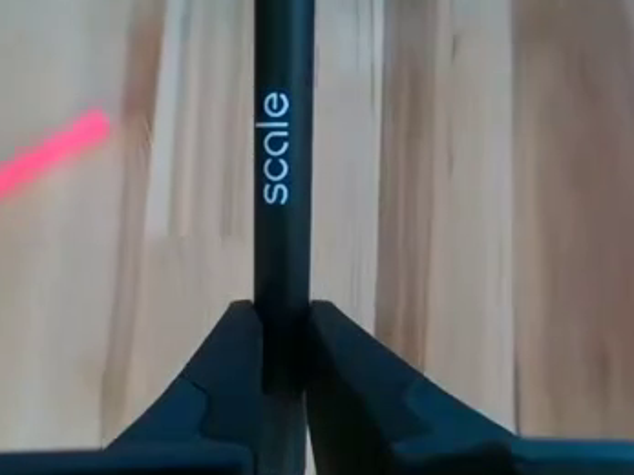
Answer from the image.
(1) How far does the camera sit from the black pen seen at (276, 116)? Reply in plain English.
Solution: The z-distance from the camera to the black pen seen at (276, 116) is 9.3 centimeters.
(2) point (10, 435) further than 50 centimeters from cam
(yes/no)
Solution: No
(3) Which of these two is further from the camera: point (516, 417), point (296, 216)? Reply in plain English.
Solution: Of point (516, 417) and point (296, 216), the more distant from the viewpoint is point (516, 417).
(4) Compute the depth of point (543, 147) in camera coordinates. Reply in plain English.
Solution: Point (543, 147) has a depth from the camera of 21.0 centimeters.
